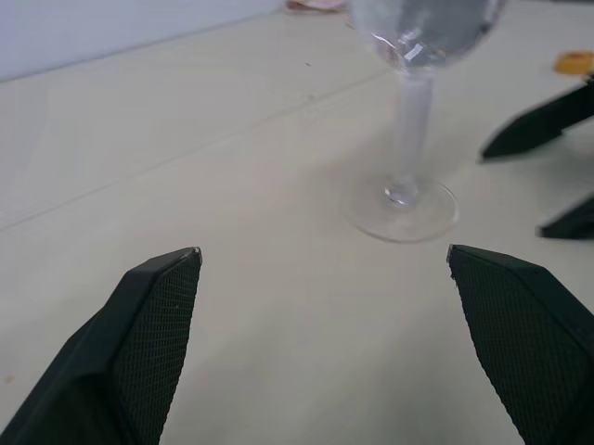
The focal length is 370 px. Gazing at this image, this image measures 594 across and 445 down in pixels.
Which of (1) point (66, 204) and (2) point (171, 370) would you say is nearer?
(2) point (171, 370)

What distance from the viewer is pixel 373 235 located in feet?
0.690

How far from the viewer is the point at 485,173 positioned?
0.243m

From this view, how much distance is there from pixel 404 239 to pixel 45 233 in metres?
0.229

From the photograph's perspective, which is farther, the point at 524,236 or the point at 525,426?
the point at 524,236

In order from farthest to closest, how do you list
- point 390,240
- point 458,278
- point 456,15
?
1. point 390,240
2. point 456,15
3. point 458,278

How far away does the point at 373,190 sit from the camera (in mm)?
241

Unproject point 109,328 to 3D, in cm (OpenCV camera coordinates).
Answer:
(-3.2, 1.8, 6.2)

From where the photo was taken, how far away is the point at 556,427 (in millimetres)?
62

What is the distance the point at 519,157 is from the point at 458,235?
99 mm

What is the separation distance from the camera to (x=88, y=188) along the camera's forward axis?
27.7cm

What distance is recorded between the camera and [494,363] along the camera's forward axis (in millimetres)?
80

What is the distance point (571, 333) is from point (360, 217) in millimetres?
164

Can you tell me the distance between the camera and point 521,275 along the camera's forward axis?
0.240ft

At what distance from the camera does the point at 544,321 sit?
0.066 m

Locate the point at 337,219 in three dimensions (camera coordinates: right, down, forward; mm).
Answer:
(24, -3, 225)

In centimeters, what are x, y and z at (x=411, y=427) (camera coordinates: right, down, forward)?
(3.2, 5.8, 10.3)

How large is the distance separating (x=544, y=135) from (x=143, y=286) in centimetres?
27.7

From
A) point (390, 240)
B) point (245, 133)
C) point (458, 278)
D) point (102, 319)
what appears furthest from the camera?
point (245, 133)

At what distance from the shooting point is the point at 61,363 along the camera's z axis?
2.28 inches

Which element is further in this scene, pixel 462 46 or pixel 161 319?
pixel 462 46

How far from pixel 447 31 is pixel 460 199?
0.108 metres
